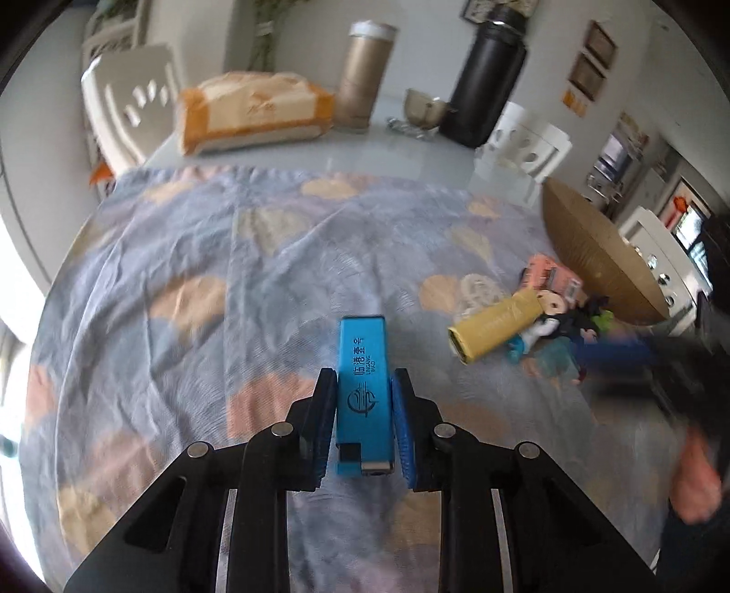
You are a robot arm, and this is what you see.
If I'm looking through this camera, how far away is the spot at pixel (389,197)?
Depth: 10.3in.

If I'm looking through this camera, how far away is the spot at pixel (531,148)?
Depth: 25.8in.

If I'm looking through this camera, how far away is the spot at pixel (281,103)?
Depth: 10.2in.

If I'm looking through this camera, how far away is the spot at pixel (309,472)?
Depth: 2.6in.

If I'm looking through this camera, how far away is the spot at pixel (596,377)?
Depth: 7.4in.

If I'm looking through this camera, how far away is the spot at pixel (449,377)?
Depth: 6.1in.

